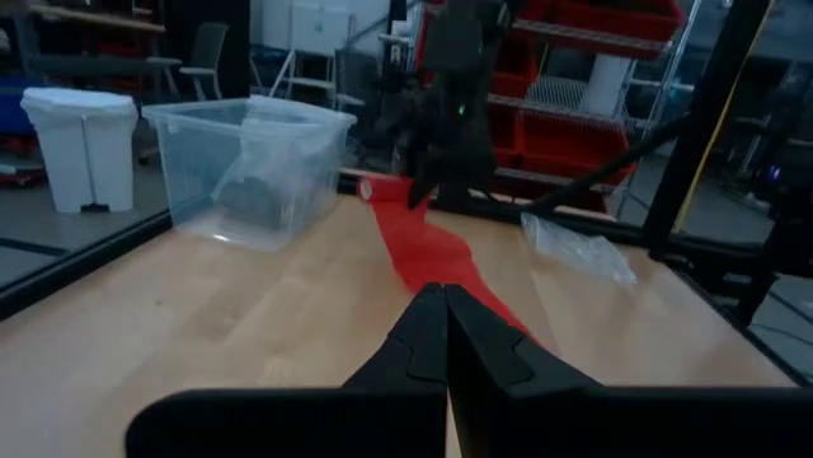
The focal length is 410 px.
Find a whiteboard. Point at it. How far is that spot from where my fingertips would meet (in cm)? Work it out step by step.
Where the fingertips would meet: pixel (447, 304), depth ≈ 11.0 cm
Whiteboard: pixel (320, 23), depth ≈ 456.1 cm
Forward = object depth − fingertip depth = 456.1 − 11.0 = 445.1 cm
Right of the fingertips ≈ -99.7 cm
Down from the fingertips ≈ -235.0 cm
Total distance = √(forward² + right² + down²) = √(445.1² + (-99.7)² + (-235.0)²) = 513.1 cm
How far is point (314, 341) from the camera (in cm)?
36.2
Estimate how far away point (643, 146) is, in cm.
67.9
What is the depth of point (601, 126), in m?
2.092
